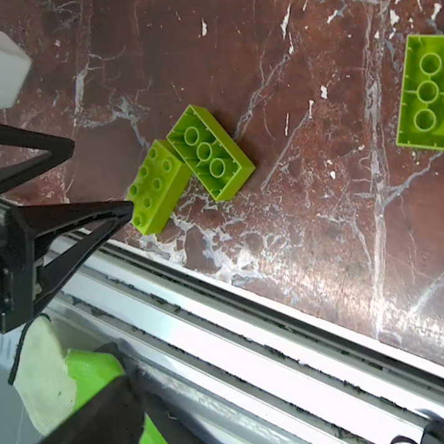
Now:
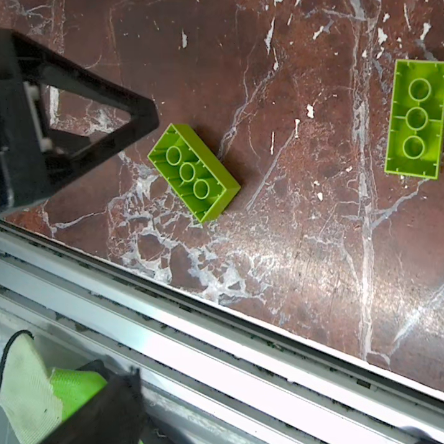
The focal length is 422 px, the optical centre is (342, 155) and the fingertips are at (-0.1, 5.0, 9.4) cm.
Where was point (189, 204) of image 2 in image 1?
[205, 183]
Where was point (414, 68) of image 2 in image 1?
[425, 43]
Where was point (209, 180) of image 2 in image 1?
[225, 158]
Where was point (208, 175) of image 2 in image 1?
[224, 154]
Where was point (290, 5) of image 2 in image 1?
out of view
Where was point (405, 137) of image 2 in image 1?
[417, 110]
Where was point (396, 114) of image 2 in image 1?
[408, 88]
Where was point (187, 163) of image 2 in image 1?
[204, 143]
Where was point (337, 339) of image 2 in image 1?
[349, 317]
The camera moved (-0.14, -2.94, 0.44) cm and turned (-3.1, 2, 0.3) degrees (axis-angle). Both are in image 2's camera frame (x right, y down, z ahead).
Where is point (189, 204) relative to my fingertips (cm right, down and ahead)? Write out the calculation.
Match in image 1: (205, 183)
Lens distortion: small
Without the rotation = (205, 183) rotated by (3.1, -2, -0.3) degrees = (189, 161)
Parallax in y = 161 - 204 = -43 px
Pixels from centre = 161 - 155 = 6 px
Depth = (focal length * move down - pixels from centre * move ahead) / parallax = (422 * (-2.94) - 6 * 0.44) / (-43) = (-1240.68 - 2.64) / (-43) = -1243.32 / (-43) = 28.9 cm
Right of the camera ≈ -10.4 cm
Down from the camera ≈ 3.1 cm
From the fingertips = (right, down, depth) - fingertips = (-10.4, 3.1, 28.9) - (-0.1, 5.0, 9.4) = (-10.3, -1.9, 19.5) cm
Would closing now pinch that exact spot? no
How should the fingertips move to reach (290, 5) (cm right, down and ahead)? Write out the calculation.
Match in image 1: out of view, so can't triangulate
Estimated depth ≈ 29.7 cm
Right of the camera ≈ -3.7 cm
Down from the camera ≈ -9.9 cm
From the fingertips = (right, down, depth) - fingertips = (-3.7, -9.9, 29.7) - (-0.1, 5.0, 9.4) = (-3.6, -14.9, 20.3) cm
Would closing now pinch that exact spot? no
